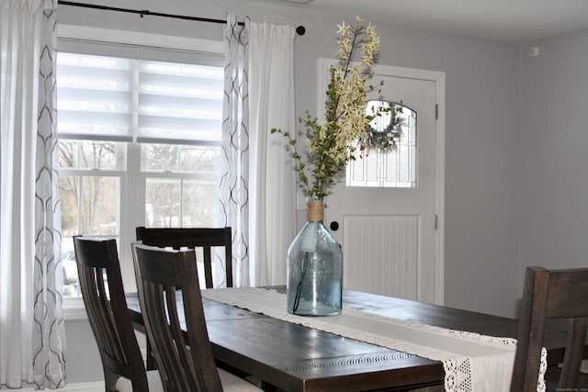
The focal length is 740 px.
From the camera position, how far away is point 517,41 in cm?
565

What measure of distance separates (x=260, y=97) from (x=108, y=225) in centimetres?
119

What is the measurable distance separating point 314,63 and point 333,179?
0.77 metres

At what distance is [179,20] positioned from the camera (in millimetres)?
4410

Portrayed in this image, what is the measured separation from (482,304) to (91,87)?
127 inches

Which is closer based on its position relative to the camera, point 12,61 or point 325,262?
point 325,262

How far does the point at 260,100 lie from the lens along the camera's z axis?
4.52m

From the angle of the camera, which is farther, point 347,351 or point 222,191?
point 222,191

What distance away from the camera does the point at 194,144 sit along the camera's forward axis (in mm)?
4461

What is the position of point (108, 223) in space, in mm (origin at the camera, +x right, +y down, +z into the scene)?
(-1078, 160, 4297)

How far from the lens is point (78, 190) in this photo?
4246 mm

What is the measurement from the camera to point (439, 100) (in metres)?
5.32

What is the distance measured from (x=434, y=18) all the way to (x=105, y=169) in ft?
7.82

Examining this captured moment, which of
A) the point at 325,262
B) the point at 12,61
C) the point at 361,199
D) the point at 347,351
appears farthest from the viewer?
the point at 361,199

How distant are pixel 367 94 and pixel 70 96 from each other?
6.44 ft

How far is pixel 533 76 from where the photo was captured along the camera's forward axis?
560 cm

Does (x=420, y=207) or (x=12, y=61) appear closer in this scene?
(x=12, y=61)

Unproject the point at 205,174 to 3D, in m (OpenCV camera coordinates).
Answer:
(-0.55, -0.13, 4.55)

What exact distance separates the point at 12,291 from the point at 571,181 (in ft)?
12.4

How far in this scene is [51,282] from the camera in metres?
3.93

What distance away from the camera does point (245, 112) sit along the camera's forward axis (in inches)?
175

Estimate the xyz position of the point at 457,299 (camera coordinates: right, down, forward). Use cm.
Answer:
(119, 76, 540)

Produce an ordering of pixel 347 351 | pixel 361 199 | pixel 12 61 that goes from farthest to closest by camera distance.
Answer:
pixel 361 199 > pixel 12 61 > pixel 347 351
